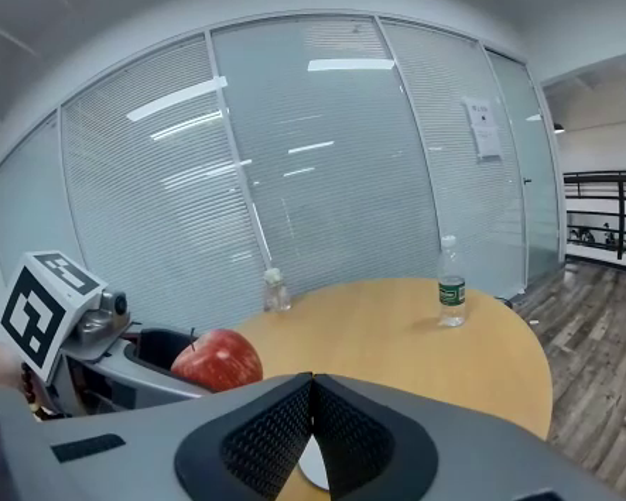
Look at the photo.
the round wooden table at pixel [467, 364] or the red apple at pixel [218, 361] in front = the red apple
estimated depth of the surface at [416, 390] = 32 centimetres
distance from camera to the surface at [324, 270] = 114 centimetres
